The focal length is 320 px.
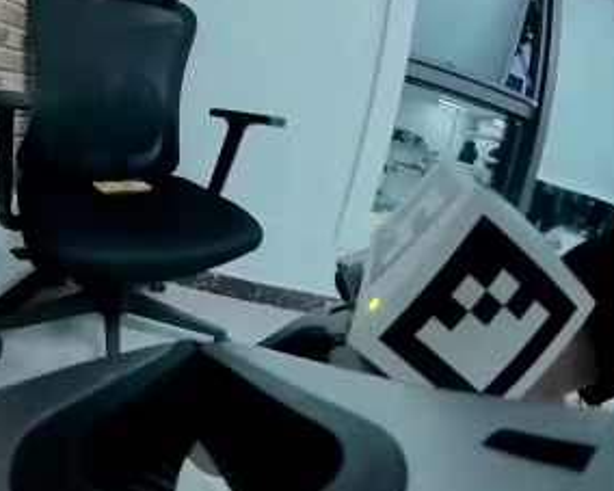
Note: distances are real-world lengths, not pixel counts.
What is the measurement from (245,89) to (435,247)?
107.6 cm

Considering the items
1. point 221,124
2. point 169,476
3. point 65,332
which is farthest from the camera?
point 221,124

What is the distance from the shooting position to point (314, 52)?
1.019m

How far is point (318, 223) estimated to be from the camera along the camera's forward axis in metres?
1.245

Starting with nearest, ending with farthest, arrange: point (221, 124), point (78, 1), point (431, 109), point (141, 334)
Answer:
point (78, 1) → point (141, 334) → point (221, 124) → point (431, 109)

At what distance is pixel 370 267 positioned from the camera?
0.464 ft

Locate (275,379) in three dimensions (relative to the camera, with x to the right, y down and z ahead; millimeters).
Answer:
(-7, 35, 85)

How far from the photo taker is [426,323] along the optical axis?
0.343 ft

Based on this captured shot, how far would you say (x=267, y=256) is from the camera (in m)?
1.250

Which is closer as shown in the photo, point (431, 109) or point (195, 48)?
point (195, 48)

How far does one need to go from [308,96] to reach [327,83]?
8.2 centimetres

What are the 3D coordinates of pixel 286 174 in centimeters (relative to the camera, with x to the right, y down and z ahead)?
(-6.6, -24.9, 115.1)

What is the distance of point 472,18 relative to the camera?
4.925 feet

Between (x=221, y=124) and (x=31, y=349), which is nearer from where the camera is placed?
(x=31, y=349)

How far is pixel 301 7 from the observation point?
0.953 meters

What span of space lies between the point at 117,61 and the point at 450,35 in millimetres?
1610

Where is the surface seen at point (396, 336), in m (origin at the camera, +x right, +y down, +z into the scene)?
(0.028, 0.028, 0.106)

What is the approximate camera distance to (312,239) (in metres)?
1.260

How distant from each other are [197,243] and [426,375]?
0.558m

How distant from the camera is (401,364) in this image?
0.107 metres

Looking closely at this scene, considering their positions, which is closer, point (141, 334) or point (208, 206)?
point (208, 206)

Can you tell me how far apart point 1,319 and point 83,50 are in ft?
2.456

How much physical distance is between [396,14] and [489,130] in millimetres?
1075
